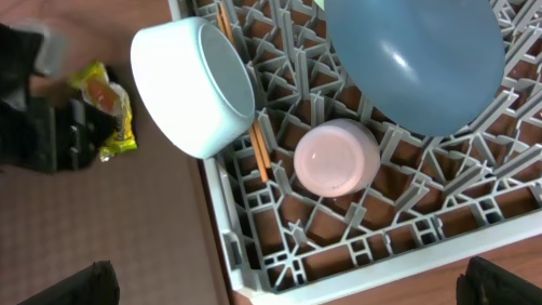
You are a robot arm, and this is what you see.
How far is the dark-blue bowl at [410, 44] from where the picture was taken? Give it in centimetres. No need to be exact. 27 centimetres from the camera.
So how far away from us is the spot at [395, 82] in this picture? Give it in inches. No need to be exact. The spot at [395, 82] sits about 11 inches away.
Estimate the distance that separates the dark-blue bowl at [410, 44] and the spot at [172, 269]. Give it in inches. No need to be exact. Estimated: 12 inches.
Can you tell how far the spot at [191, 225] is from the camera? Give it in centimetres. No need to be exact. Somewhere near 38 centimetres.
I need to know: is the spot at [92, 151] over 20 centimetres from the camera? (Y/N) Y
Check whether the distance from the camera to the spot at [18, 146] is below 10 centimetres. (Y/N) N
